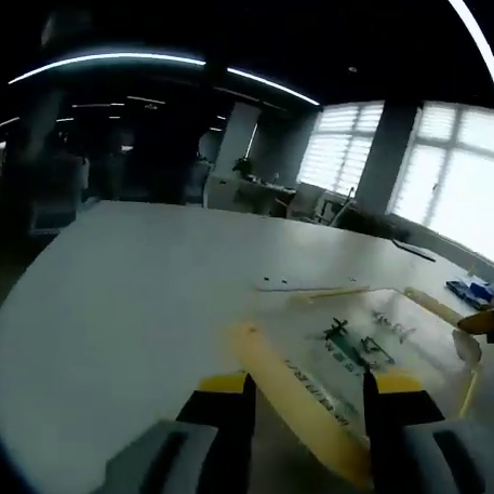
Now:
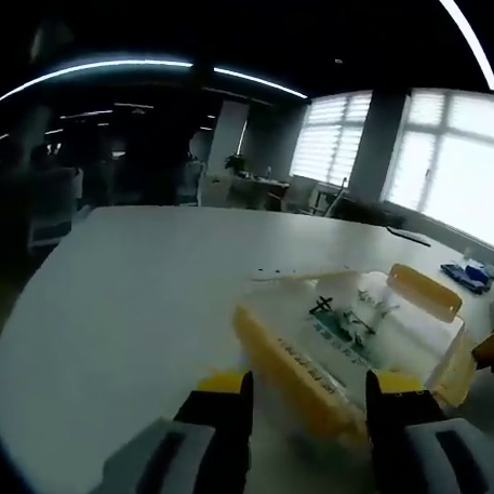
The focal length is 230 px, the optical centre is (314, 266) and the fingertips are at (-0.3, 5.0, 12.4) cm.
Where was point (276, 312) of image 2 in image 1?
[283, 331]
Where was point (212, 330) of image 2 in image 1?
[214, 341]
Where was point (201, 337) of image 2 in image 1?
[202, 349]
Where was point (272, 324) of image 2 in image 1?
[278, 343]
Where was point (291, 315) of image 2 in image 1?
[298, 333]
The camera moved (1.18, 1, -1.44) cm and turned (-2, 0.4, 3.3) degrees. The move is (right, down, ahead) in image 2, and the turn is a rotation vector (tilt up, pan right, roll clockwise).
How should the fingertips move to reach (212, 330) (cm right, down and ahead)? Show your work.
In image 1: (214, 341)
Lens distortion: too large to triangulate
Depth ≈ 25.5 cm
Right of the camera ≈ -12.6 cm
Down from the camera ≈ 7.8 cm
From the fingertips = (right, down, depth) − fingertips = (-12.6, 7.8, 25.5) − (-0.3, 5.0, 12.4) = (-12.3, 2.8, 13.1) cm
If I closed now, would that point be between the fingertips? no
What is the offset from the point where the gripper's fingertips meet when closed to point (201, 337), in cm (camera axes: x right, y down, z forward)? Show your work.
In image 1: (202, 349)
Lens distortion: too large to triangulate
Depth ≈ 23.9 cm
Right of the camera ≈ -13.4 cm
Down from the camera ≈ 8.4 cm
From the fingertips = (right, down, depth) − fingertips = (-13.4, 8.4, 23.9) − (-0.3, 5.0, 12.4) = (-13.1, 3.4, 11.5) cm
If I closed now, would that point be between the fingertips? no
